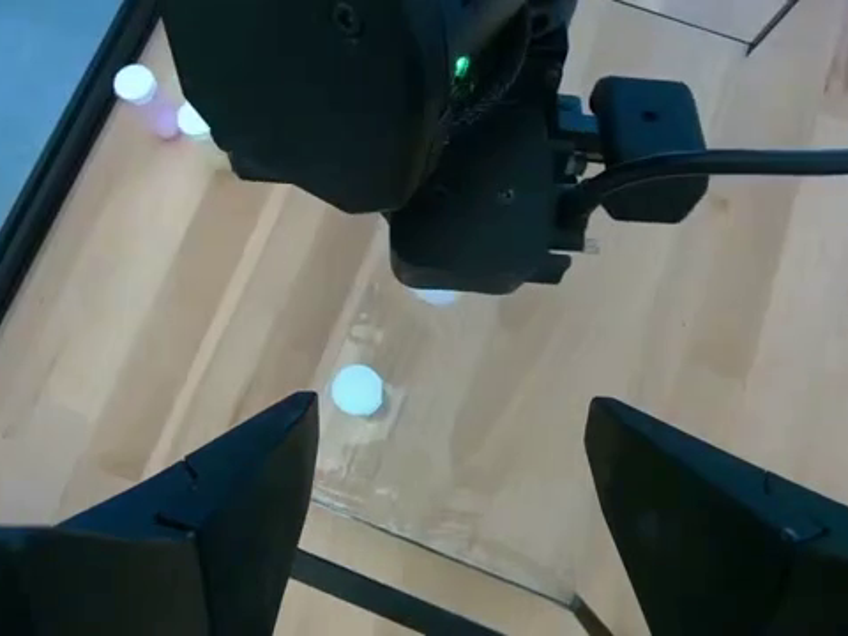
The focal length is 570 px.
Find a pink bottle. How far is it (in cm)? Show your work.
Position in the image: (136, 82)
Edges: (121, 69), (177, 128)
Apparent size = sqrt((177 - 121)^2 + (128 - 69)^2) = 81 px
Real size: about 5.6 cm
Distance from the camera = focal length * real size / apparent size = 570 * 5.6 / 81 = 39.4 cm
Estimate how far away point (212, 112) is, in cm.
12.7
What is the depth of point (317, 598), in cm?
38.2
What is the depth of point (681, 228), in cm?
38.3
